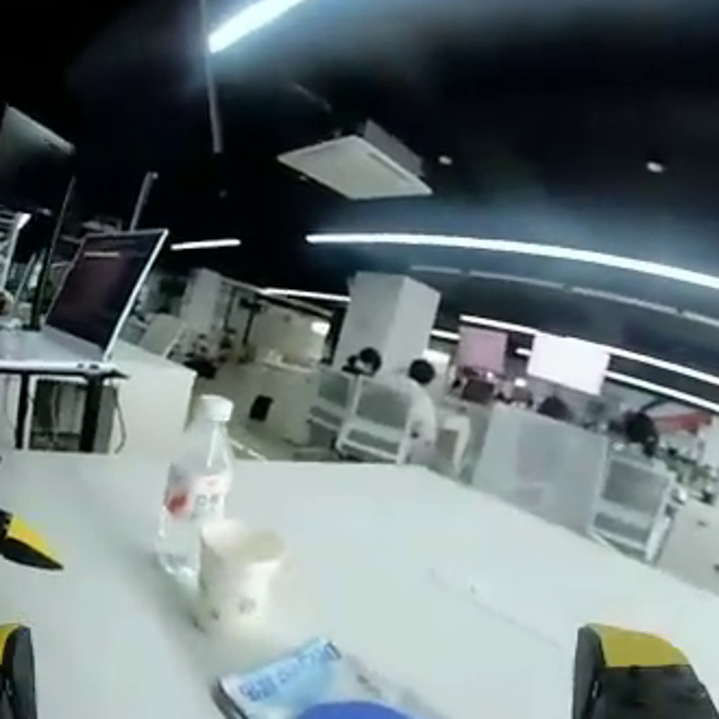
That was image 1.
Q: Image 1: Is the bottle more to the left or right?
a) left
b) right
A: a
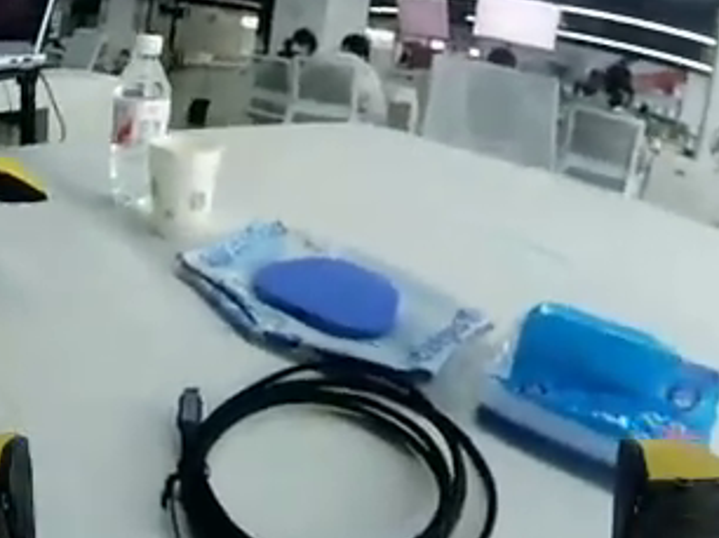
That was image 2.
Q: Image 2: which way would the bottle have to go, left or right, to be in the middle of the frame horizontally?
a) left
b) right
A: b
